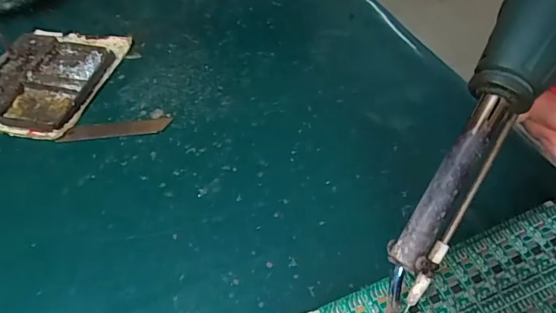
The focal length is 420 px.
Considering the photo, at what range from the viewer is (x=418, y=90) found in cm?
37.4

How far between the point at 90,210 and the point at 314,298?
17.9 centimetres

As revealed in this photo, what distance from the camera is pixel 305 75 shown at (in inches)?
16.15

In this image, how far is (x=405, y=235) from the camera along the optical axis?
0.180m

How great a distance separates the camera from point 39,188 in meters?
0.339

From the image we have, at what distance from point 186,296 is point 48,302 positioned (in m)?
0.090

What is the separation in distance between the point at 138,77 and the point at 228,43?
0.329 feet

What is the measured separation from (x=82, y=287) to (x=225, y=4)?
35.7 cm

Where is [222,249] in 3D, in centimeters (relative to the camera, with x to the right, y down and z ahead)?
(-3.8, 6.4, 29.0)

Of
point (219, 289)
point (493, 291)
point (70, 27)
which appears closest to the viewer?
point (493, 291)

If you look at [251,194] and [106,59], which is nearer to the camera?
[251,194]

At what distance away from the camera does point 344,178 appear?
0.321 meters

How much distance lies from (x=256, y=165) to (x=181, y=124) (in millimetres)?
85

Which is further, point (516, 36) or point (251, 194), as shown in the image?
point (251, 194)

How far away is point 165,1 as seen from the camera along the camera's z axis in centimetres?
52.9

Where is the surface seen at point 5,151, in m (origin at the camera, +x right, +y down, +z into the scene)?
(-0.238, -0.004, 0.371)

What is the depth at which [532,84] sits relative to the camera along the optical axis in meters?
0.177

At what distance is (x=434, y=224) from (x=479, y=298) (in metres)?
0.056

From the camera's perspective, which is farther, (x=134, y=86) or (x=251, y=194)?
(x=134, y=86)

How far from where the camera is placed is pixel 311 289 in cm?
26.7

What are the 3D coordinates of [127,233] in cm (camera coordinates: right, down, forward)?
(-10.7, 5.5, 30.4)

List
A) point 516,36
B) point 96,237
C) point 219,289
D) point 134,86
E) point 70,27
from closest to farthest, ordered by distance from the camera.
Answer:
point 516,36 < point 219,289 < point 96,237 < point 134,86 < point 70,27

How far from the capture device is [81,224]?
312 millimetres
